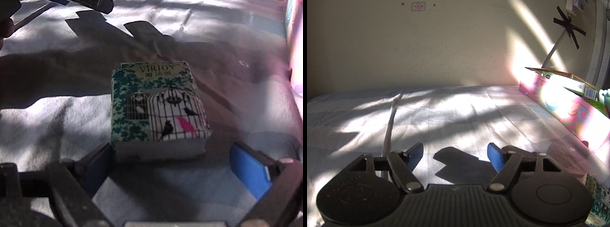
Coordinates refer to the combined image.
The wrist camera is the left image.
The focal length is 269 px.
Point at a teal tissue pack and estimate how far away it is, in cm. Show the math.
Pixel: (159, 111)
Edges: (110, 113), (203, 107)
Size in the image = sqrt((203 - 110)**2 + (113 - 107)**2) = 93 px
Real size ~ 5.0 cm
Distance from the camera = focal length * real size / size in the image = 269 * 5.0 / 93 = 14.5 cm
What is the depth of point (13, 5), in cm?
20.5
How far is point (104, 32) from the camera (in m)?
0.287
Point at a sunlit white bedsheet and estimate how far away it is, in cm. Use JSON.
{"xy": [53, 111], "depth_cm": 18.3}
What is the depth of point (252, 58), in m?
0.256
